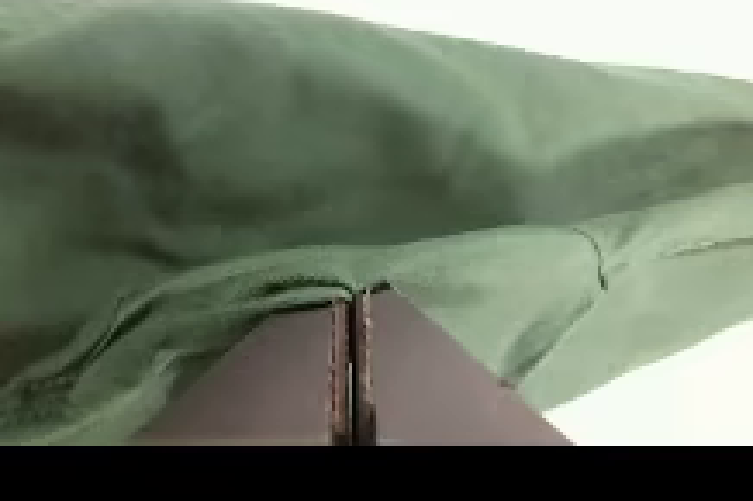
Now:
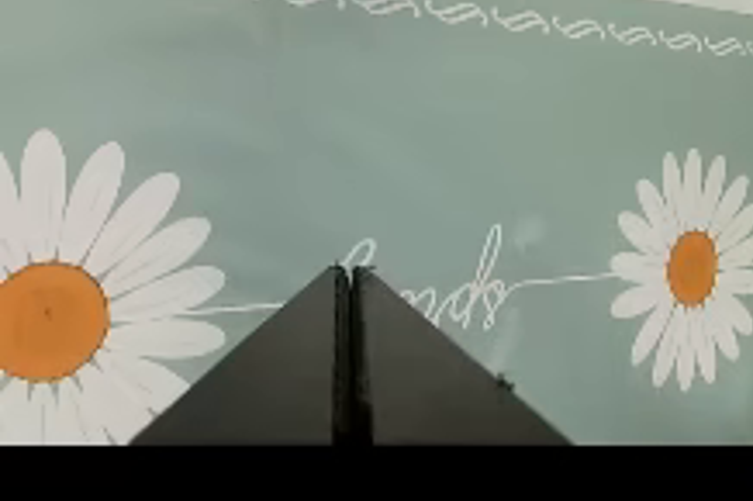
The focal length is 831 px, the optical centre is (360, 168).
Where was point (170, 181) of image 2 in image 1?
out of view
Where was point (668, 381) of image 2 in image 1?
out of view
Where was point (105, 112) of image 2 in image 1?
out of view
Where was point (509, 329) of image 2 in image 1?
out of view
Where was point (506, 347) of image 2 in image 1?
out of view
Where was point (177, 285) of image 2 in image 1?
out of view
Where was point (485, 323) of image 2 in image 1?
out of view
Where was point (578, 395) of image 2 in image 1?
out of view
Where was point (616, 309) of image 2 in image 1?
out of view
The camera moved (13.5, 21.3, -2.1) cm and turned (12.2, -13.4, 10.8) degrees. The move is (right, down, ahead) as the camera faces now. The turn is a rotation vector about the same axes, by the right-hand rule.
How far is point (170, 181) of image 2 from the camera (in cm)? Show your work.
Match in image 1: out of view, so can't triangulate
Depth ≈ 28.0 cm
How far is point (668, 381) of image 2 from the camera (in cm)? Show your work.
Match in image 1: out of view, so can't triangulate
Depth ≈ 41.3 cm
